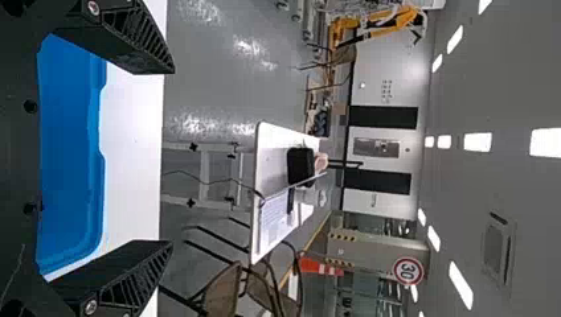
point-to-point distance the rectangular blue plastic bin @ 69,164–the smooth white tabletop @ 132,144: 0.15 m
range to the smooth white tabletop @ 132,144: 0.48 m
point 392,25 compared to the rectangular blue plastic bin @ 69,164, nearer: the rectangular blue plastic bin @ 69,164
